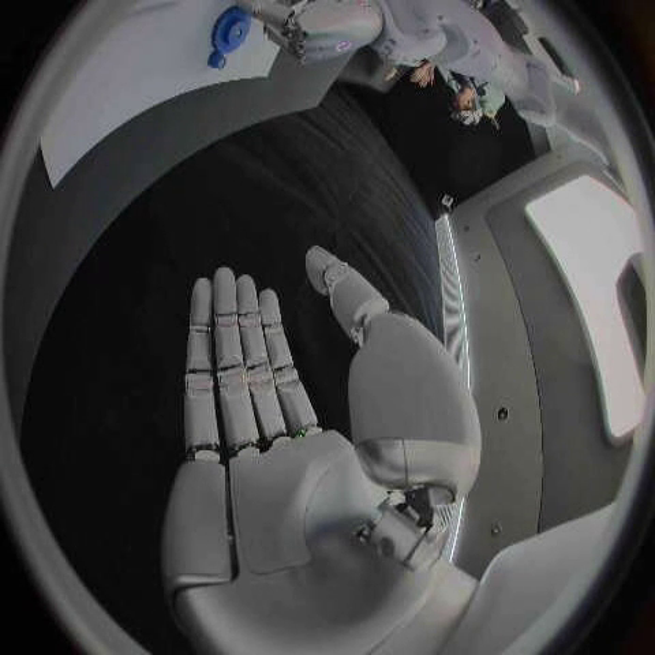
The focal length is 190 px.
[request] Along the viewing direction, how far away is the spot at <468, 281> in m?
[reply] Around 1.902 m
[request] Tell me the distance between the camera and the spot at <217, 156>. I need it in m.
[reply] Around 0.268 m
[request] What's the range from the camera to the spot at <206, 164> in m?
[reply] Around 0.252 m
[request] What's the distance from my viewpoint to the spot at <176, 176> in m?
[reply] Around 0.213 m
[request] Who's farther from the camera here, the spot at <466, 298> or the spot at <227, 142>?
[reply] The spot at <466, 298>
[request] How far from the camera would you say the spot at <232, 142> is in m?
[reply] Around 0.292 m
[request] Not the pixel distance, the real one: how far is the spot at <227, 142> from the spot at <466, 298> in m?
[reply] Around 2.516 m
